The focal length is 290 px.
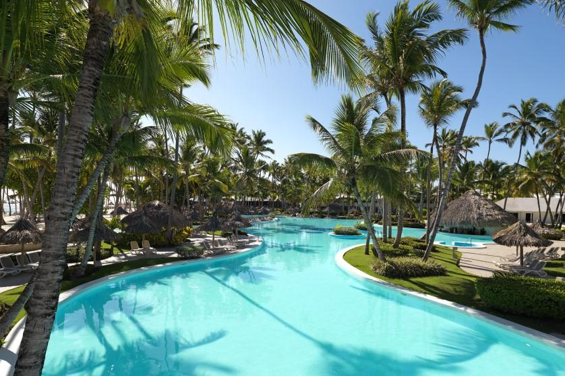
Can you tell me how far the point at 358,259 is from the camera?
1493 centimetres

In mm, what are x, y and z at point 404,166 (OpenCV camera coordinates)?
(6642, -1178, 15688)

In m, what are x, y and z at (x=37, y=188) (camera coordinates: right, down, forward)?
(-17.29, 0.05, 20.28)

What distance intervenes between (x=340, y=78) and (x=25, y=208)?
37015 millimetres

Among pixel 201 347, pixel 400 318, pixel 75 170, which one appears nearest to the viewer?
pixel 75 170

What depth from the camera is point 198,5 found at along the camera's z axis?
259cm

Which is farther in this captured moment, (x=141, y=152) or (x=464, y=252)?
(x=464, y=252)

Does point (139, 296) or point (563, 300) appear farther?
point (139, 296)

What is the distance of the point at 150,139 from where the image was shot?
12.1m

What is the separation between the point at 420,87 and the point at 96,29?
16471mm

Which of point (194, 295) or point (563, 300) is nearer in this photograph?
point (563, 300)

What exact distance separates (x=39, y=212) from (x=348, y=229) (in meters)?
27.6

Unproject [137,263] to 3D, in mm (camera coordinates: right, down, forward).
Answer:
(-6600, 3430, 13055)

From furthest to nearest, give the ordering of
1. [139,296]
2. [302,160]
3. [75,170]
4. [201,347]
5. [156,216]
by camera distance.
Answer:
1. [156,216]
2. [302,160]
3. [139,296]
4. [201,347]
5. [75,170]

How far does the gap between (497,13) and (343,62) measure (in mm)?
12593

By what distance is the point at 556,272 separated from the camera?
41.5 feet

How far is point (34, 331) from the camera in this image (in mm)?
2475

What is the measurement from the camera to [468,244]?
71.5 ft

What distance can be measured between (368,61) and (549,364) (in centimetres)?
1320

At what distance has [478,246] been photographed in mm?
20734

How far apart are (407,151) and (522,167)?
2909cm

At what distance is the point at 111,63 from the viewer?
473cm

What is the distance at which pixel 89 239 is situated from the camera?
1072cm
